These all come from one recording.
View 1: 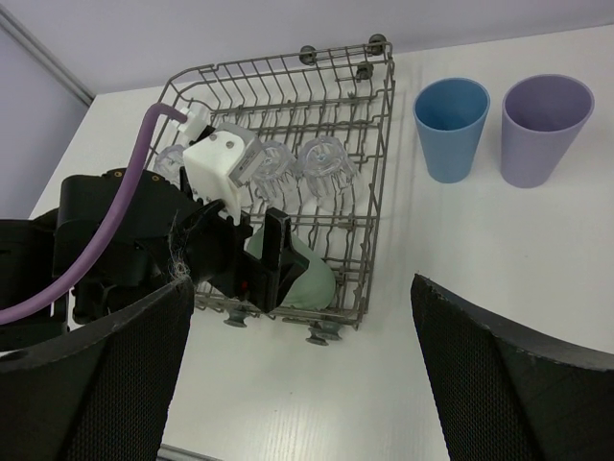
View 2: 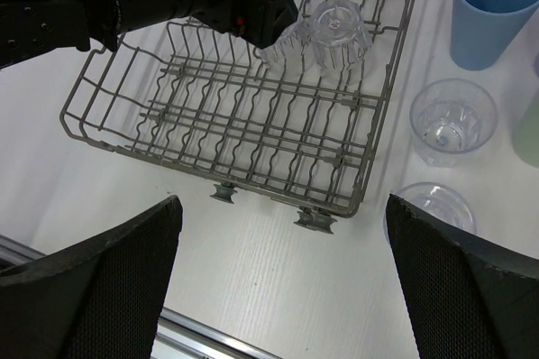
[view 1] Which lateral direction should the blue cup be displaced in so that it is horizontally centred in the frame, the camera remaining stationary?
Left
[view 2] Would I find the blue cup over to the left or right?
Right
